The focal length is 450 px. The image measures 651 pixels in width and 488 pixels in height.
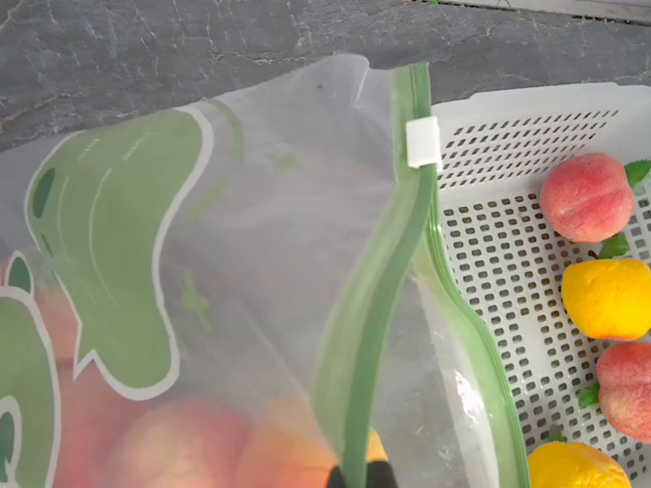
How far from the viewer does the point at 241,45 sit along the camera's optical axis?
0.387 m

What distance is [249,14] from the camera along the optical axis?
1.299 ft

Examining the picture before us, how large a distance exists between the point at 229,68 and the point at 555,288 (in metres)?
0.341

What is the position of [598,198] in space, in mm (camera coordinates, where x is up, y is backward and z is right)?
(35, -361, 226)

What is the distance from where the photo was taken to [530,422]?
37.4cm

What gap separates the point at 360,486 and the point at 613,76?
0.576m

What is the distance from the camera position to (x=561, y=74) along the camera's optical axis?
0.479 meters

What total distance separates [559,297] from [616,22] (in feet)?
1.127

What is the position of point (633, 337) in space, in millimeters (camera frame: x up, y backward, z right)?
(-72, -358, 252)

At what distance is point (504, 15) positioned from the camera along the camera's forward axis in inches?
18.62

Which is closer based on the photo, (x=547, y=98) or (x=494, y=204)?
(x=547, y=98)

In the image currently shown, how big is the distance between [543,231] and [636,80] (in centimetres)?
25.2

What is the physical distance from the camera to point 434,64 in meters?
0.436

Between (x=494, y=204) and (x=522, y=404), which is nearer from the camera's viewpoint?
(x=522, y=404)

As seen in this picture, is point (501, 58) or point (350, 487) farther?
point (501, 58)

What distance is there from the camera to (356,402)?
6.6 cm

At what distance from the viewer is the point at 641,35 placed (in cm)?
53.0
